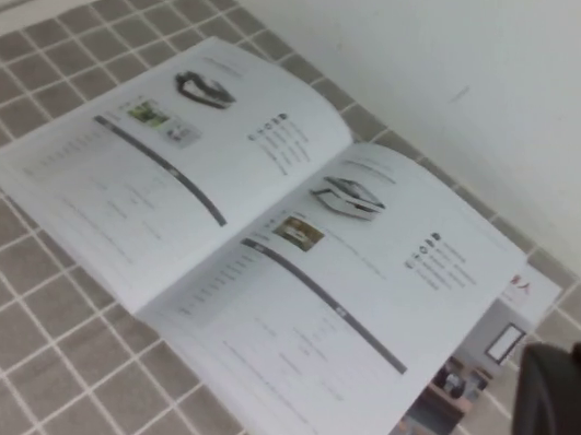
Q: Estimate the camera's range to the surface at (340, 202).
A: around 60.4cm
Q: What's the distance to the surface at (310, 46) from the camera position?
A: around 72.3cm
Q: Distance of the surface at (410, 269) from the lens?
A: around 57.3cm
